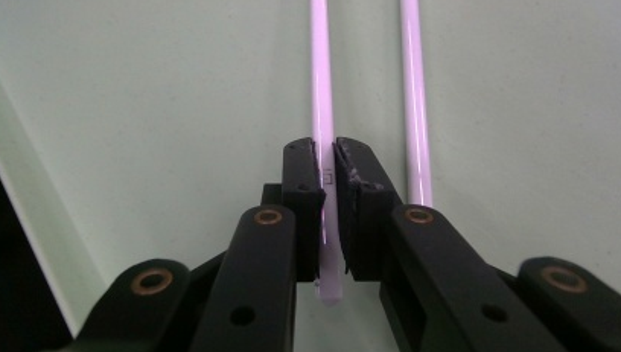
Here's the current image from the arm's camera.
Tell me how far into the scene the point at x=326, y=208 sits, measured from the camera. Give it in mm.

97 millimeters

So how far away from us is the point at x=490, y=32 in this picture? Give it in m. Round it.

0.11 meters

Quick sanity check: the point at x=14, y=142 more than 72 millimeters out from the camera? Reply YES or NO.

YES

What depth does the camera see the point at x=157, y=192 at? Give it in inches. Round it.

5 inches

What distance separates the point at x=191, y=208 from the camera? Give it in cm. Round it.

12 centimeters

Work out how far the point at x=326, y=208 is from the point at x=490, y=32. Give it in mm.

83 millimeters

